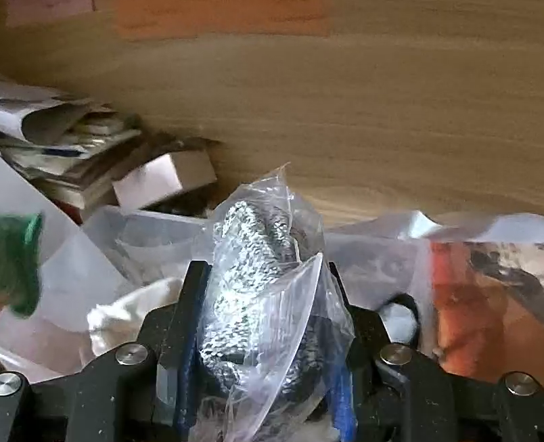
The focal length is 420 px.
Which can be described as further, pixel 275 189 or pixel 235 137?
pixel 235 137

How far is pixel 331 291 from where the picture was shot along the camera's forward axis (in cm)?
9.8

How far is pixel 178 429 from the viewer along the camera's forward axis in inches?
2.78

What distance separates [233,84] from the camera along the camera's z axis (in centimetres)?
36.1

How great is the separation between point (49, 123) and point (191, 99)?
140 mm

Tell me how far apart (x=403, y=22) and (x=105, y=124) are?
0.28 metres

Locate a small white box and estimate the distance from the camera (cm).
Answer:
[162, 177], 35.0 cm

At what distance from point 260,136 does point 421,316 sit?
23.0 centimetres

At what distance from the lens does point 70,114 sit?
0.38 m

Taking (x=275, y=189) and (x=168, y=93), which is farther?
(x=168, y=93)

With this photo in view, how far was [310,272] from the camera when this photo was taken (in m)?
0.10

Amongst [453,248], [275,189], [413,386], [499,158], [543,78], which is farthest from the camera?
[453,248]

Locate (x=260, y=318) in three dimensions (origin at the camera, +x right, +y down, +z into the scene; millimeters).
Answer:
(-2, 22, 93)

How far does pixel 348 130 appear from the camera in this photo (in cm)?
35.1

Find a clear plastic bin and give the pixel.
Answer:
(47, 336)

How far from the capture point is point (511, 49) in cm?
26.8

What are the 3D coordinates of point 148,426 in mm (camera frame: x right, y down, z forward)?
(-23, 39, 70)

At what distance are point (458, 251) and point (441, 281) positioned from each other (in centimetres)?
4.1

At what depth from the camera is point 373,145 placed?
1.151 ft
